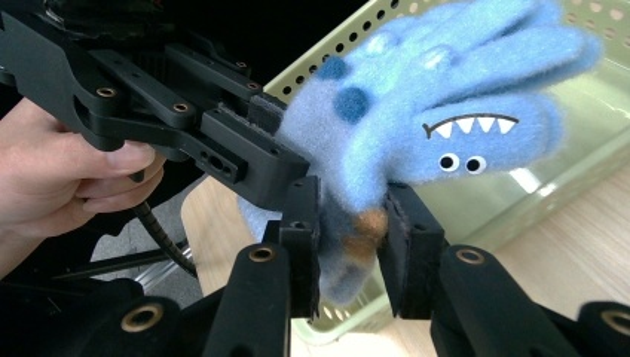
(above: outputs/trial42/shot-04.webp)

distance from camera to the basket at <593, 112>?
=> approx. 23.4 cm
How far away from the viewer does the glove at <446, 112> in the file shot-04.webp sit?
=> approx. 8.2 cm
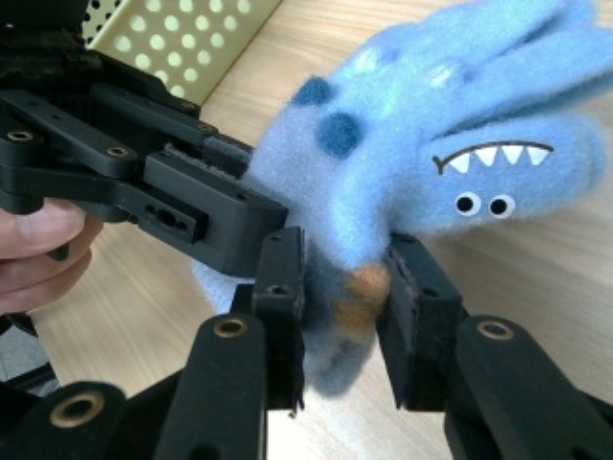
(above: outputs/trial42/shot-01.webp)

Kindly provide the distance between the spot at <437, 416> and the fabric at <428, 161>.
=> approx. 10.6 cm
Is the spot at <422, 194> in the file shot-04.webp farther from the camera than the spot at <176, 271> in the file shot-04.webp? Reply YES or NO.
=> NO
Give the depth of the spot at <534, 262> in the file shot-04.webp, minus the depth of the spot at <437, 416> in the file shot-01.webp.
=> 6.1 cm
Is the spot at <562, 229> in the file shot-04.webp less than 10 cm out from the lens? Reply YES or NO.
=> NO
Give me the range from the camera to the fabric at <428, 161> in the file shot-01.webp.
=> approx. 8.6 cm
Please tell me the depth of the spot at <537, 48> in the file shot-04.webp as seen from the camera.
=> approx. 8.0 cm
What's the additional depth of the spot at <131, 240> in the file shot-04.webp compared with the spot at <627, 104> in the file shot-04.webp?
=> approx. 113.2 cm
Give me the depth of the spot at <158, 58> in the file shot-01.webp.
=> approx. 26.1 cm
